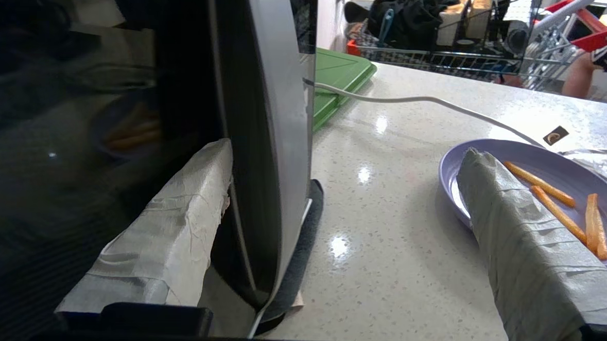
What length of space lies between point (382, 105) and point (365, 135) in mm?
94

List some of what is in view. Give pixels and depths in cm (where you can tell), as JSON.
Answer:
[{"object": "white cable", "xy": [421, 98]}, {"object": "green board", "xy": [339, 75], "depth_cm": 56.5}, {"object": "wire basket", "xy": [447, 45]}, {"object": "curved silver handle strip", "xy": [290, 143]}]

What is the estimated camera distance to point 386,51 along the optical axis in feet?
3.363

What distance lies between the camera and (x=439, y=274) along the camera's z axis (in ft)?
0.986

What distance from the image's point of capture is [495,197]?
0.099 m

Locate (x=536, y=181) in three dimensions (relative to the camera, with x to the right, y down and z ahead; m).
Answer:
(0.284, 0.013, 0.393)

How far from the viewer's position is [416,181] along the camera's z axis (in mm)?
402

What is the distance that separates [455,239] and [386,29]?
83.3cm

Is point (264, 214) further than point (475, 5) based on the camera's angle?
No

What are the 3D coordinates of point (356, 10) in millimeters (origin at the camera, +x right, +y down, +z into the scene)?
(188, -565, 1173)

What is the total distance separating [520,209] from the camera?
9.0 cm

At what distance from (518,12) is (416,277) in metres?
0.908

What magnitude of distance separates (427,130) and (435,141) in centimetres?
2.9

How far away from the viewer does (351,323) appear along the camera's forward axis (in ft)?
0.865

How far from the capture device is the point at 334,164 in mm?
424

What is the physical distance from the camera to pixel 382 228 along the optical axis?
344 mm

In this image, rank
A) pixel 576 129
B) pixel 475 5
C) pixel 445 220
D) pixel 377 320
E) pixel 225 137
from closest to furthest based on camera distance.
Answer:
pixel 225 137, pixel 377 320, pixel 445 220, pixel 576 129, pixel 475 5

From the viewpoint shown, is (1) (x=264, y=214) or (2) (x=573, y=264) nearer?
(2) (x=573, y=264)
